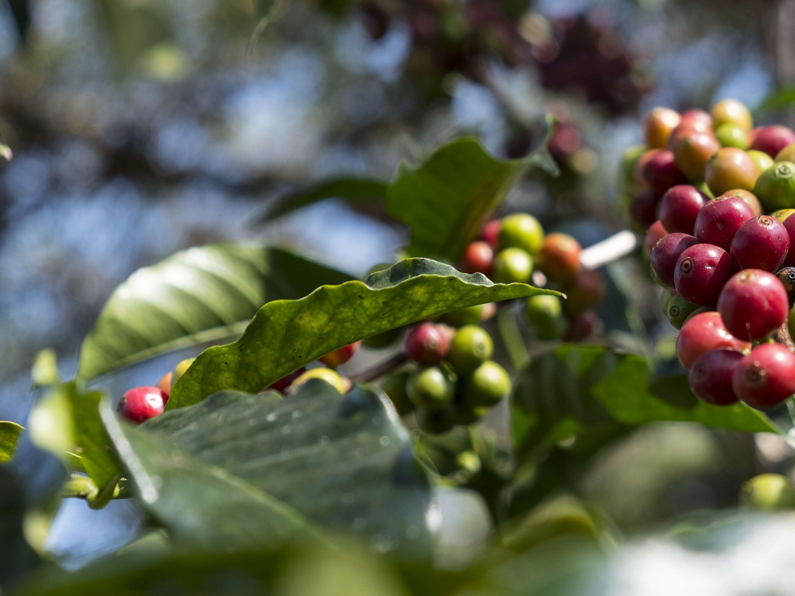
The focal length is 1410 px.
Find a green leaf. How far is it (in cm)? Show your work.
Location: (335, 325)
Endpoints: (171, 390), (555, 291)
Size in pixels = sqrt((555 - 171)^2 + (390 - 291)^2) = 397 px
Real size ≈ 8.4 cm
Distance = focal length * real size / size in pixels = 1410 * 8.4 / 397 = 29.8 cm
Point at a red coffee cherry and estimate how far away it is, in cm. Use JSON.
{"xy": [767, 376], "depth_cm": 26.7}
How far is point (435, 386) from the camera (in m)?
0.36
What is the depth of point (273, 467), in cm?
24.9
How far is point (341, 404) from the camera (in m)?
0.26
